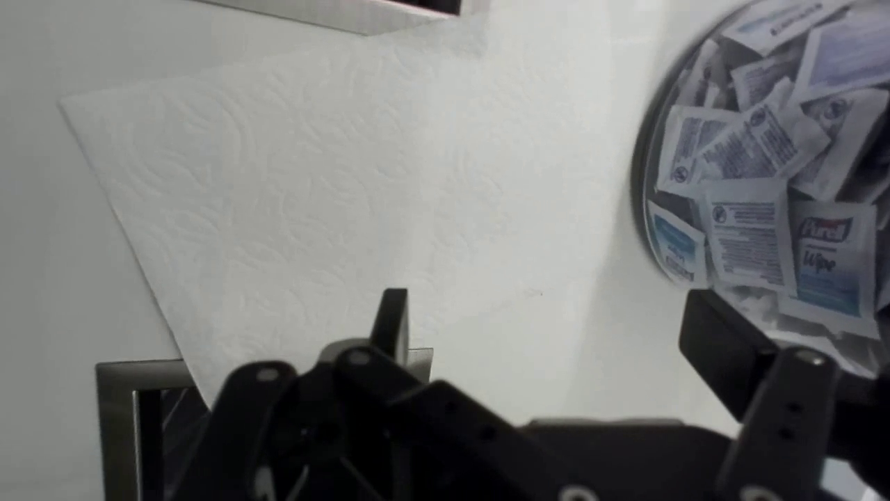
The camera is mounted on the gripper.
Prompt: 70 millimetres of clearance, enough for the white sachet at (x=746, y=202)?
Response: Yes

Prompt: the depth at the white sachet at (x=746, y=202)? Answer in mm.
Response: 272 millimetres

